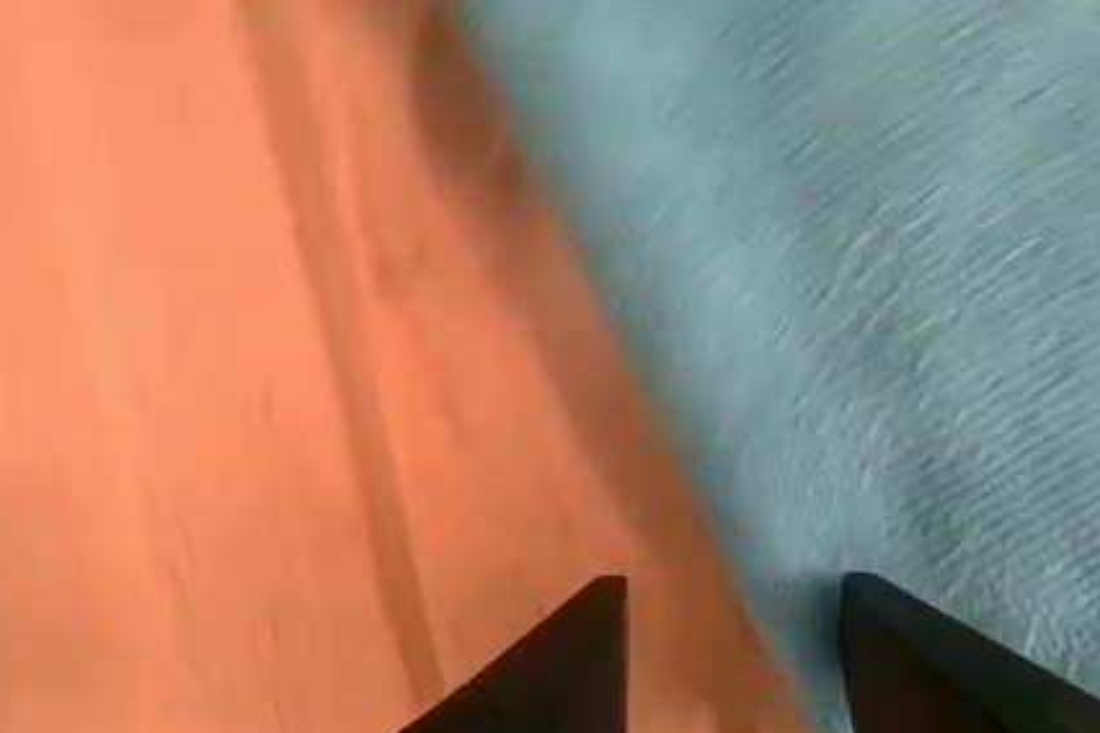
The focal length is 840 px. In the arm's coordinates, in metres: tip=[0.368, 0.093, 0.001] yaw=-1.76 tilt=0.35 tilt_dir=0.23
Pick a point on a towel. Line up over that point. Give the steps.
Towel: at (1031, 254)
Spot straight below the gripper: (745, 611)
Gap right in the picture ~ 0.035 m
Gap up in the picture ~ 0.045 m
Picture right, in the arm's axes = (cos(yaw), sin(yaw)) = (cos(-1.76), sin(-1.76)) = (-0.188, -0.982)
Picture up, in the arm's axes = (-sin(yaw), cos(yaw)) = (0.982, -0.188)
Move = gap right * picture right + gap up * picture up = 0.035 * (-0.188, -0.982) + 0.045 * (0.982, -0.188) = (0.038, -0.043) m
New position = tip + move = (0.368, 0.093) + (0.038, -0.043) = (0.406, 0.050) m
Length of the move = sqrt(0.038**2 + (-0.043)**2) = 0.057 m
Lined up to begin with (within 0.02 m)? 0.057 >= 0.02, so no
